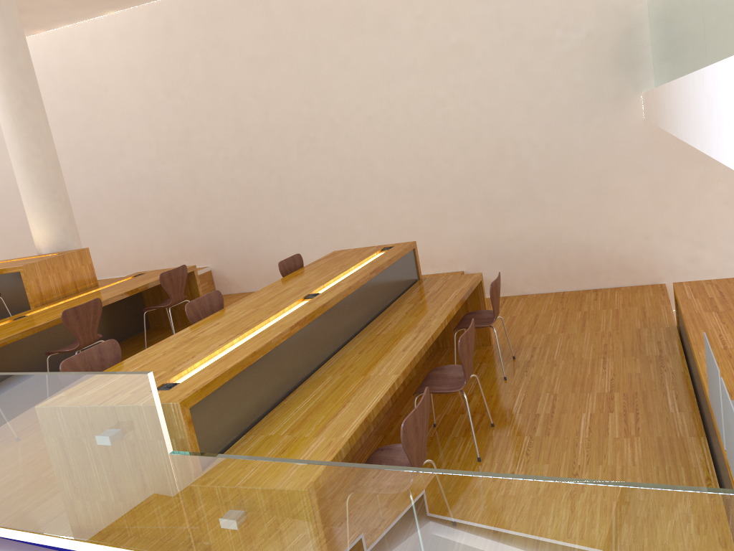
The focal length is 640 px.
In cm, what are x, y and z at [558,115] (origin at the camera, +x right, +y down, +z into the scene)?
(181, -151, 600)

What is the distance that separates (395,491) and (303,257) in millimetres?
5522

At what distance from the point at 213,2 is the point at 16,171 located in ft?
9.00

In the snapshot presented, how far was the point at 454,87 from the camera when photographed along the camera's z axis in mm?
6277

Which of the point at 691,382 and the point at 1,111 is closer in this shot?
the point at 691,382

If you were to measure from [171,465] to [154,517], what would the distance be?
26 cm

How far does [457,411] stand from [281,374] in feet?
4.63

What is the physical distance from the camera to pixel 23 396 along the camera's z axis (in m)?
2.67

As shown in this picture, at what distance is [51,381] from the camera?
101 inches

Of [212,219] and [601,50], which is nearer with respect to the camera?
[601,50]

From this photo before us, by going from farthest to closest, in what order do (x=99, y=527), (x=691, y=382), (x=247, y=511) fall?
(x=691, y=382) → (x=99, y=527) → (x=247, y=511)

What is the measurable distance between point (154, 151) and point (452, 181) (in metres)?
3.71

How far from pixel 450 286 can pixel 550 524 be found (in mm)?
3149

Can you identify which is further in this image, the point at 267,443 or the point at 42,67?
the point at 42,67

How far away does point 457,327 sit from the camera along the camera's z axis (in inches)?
180

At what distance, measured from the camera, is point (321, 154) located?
696 cm

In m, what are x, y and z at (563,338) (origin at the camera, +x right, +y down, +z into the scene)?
(1.56, 0.50, 5.05)

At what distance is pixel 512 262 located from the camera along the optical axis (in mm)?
6499

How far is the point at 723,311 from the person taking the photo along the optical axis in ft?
13.2

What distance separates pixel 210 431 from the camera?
2.62 metres

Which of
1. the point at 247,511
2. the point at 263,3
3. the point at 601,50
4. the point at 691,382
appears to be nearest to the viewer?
the point at 247,511

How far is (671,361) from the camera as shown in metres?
4.24

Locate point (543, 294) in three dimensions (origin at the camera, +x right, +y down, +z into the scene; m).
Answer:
(1.78, 0.19, 6.41)
